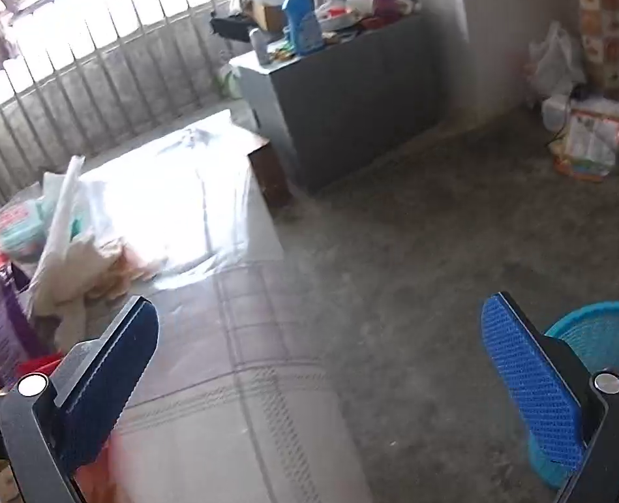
From the lens, the surface at (118,141) is about 2.181m away.
The surface at (526,443) appears at a camera distance of 0.521m.
Taking depth into account, the surface at (441,154) and the surface at (118,141) are 1.911m apart.
